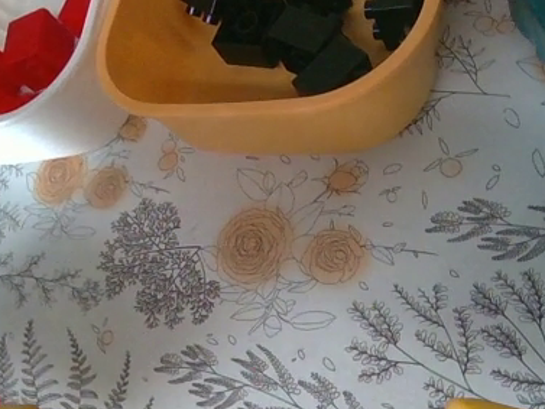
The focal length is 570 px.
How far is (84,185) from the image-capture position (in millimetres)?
336

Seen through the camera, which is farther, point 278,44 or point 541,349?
point 278,44

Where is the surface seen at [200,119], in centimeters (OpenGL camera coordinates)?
(-3.1, 3.6, -24.0)

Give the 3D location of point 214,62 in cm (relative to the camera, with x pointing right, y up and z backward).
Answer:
(-3.4, 8.2, -32.6)

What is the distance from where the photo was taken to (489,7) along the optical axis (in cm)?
28.1

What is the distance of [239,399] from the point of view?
0.818 feet

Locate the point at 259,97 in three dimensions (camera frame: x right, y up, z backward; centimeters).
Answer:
(-0.7, 5.8, -30.6)

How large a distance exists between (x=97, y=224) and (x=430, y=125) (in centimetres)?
18.8

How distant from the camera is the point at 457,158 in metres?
0.26

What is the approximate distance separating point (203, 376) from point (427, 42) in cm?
17.3

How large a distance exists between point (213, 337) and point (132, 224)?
85 mm

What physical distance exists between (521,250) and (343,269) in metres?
0.07

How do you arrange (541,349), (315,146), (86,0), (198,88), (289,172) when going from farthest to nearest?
(86,0) → (198,88) → (289,172) → (315,146) → (541,349)

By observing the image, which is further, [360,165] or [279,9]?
[279,9]

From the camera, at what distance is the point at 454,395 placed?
0.22 metres

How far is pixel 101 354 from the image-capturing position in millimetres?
285

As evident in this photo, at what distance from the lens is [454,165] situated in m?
0.26

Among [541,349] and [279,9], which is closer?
[541,349]

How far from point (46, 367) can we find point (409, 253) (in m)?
0.20

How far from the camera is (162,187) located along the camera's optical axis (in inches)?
12.31

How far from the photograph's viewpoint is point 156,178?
0.32m

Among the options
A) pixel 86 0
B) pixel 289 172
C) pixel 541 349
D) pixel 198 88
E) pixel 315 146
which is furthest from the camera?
pixel 86 0

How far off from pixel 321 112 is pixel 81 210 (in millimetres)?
176
